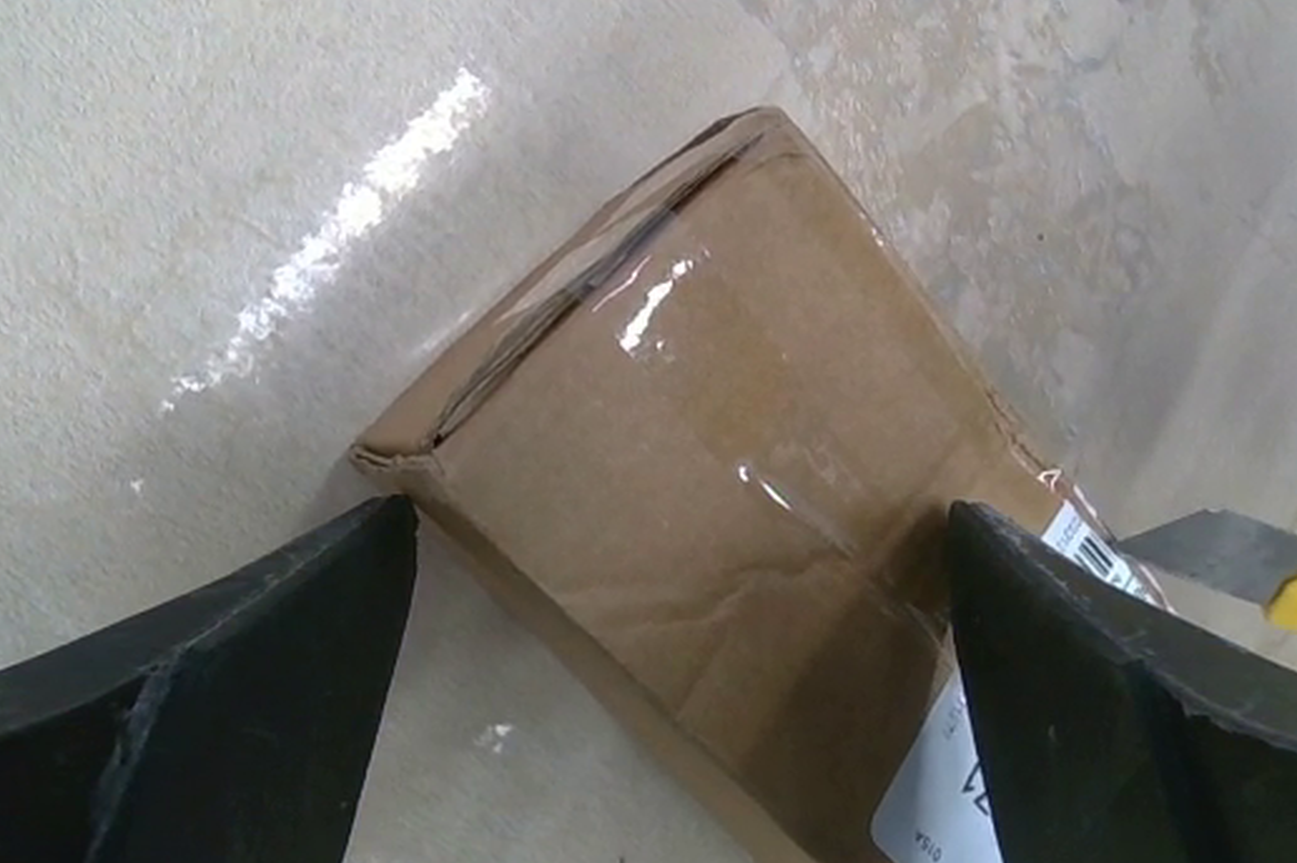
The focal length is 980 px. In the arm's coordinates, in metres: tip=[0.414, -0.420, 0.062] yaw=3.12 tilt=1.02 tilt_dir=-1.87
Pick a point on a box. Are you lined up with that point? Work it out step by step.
Box: pixel (698, 452)
Going straight down, the gripper lands at: (674, 523)
Offset right in the picture ≈ -0.005 m, after correcting for the viewing angle (in raw pixels, the point is right of the landing spot)
Offset up in the picture ≈ 0.011 m
Picture right, in the arm's axes = (cos(yaw), sin(yaw)) = (cos(3.12), sin(3.12)) = (-1.000, 0.022)
Picture up, in the arm's axes = (-sin(yaw), cos(yaw)) = (-0.022, -1.000)
Move = offset right × picture right + offset up × picture up = -0.005 × (-1.000, 0.022) + 0.011 × (-0.022, -1.000) = (0.005, -0.011) m
New position = tip + move = (0.414, -0.420) + (0.005, -0.011) = (0.419, -0.431) m
Distance to move = √(0.005² + (-0.011)²) = 0.012 m
Lined up (within 0.02 m)? 0.012 < 0.02, so yes
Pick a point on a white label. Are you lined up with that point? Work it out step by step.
White label: pixel (931, 819)
Going straight down, the gripper lands at: (674, 523)
Offset right in the picture ≈ 0.033 m
Offset up in the picture ≈ -0.042 m
Picture right, in the arm's axes = (cos(yaw), sin(yaw)) = (cos(3.12), sin(3.12)) = (-1.000, 0.022)
Picture up, in the arm's axes = (-sin(yaw), cos(yaw)) = (-0.022, -1.000)
Move = offset right × picture right + offset up × picture up = 0.033 × (-1.000, 0.022) + (-0.042) × (-0.022, -1.000) = (-0.032, 0.043) m
New position = tip + move = (0.414, -0.420) + (-0.032, 0.043) = (0.382, -0.377) m
Distance to move = √((-0.032)² + 0.043²) = 0.054 m
Lined up (within 0.02 m)? 0.054 ≥ 0.02, so no
